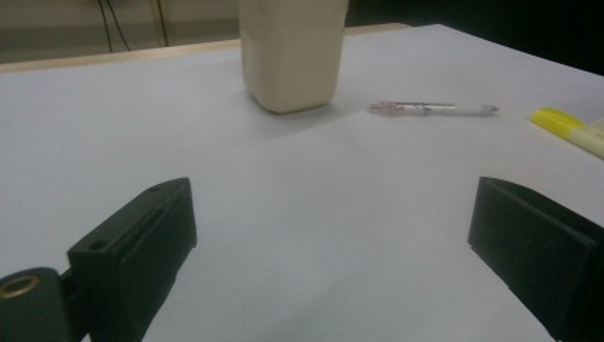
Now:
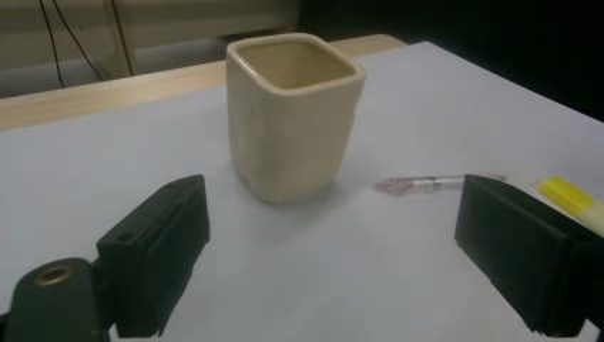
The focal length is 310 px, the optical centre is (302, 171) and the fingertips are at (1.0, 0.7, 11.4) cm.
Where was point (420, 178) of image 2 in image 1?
[412, 103]
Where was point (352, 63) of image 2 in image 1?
out of view
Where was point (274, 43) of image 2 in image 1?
out of view
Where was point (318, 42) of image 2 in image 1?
out of view
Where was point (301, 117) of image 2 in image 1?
[294, 22]
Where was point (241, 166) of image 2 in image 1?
[250, 85]
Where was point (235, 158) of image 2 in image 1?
[247, 82]
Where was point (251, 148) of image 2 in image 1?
[256, 60]
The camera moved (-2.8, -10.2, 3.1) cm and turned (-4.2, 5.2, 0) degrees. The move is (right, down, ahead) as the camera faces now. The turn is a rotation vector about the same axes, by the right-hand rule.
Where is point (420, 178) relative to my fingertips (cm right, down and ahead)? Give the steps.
In image 1: (412, 103)
Lens distortion: small
With the camera's turn undone = (412, 103) rotated by (4.2, -5.2, 0) degrees = (383, 81)
Disparity in y = 81 − 178 = -97 px
Pixels from centre = 81 − 171 = -90 px
Depth = (focal length × move down − pixels from centre × move ahead) ÷ disparity = (310 × (-10.2) − (-90) × 3.1) ÷ (-97) = (-3162 − (-279)) ÷ (-97) = -2883 ÷ (-97) = 29.7 cm
Right of the camera = (x − centre x) × depth ÷ focal length = (420 − 302) × 29.7 ÷ 310 = 11.3 cm
Down from the camera = (y − centre y) × depth ÷ focal length = (178 − 171) × 29.7 ÷ 310 = 0.7 cm
From the fingertips = (right, down, depth) − fingertips = (11.3, 0.7, 29.7) − (1.0, 0.7, 11.4) = (10.3, 0.0, 18.3) cm
Between the fingers? no
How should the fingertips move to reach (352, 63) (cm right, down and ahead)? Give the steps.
In image 1: out of view, so can't triangulate
Depth ≈ 22.5 cm
Right of the camera = (x − centre x) × depth ÷ focal length = (352 − 302) × 22.5 ÷ 310 = 3.6 cm
Down from the camera = (y − centre y) × depth ÷ focal length = (63 − 171) × 22.5 ÷ 310 = -7.8 cm
From the fingertips = (right, down, depth) − fingertips = (3.6, -7.8, 22.5) − (1.0, 0.7, 11.4) = (2.6, -8.5, 11.1) cm
Between the fingers? no
